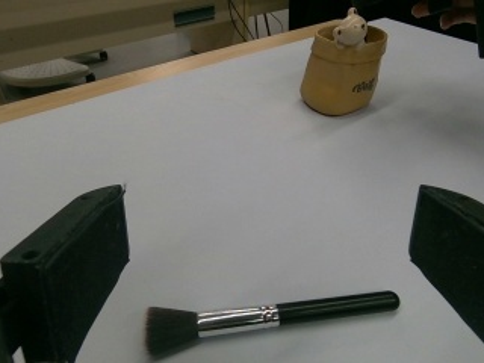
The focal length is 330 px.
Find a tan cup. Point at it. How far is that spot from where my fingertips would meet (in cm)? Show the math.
Where the fingertips would meet: pixel (262, 202), depth: about 11.4 cm
Tan cup: pixel (342, 70), depth: about 33.1 cm
Ahead = object depth - fingertip depth = 33.1 - 11.4 = 21.7 cm
Right of the fingertips: about 9.9 cm
Down from the fingertips: about -12.0 cm
Total distance = sqrt(ahead^2 + right^2 + down^2) = sqrt(21.7^2 + 9.9^2 + (-12.0)^2) = 26.7 cm
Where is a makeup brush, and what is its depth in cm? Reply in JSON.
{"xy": [174, 327], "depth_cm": 17.9}
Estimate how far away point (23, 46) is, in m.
1.214
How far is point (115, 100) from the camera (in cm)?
40.1
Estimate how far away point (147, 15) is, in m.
1.421
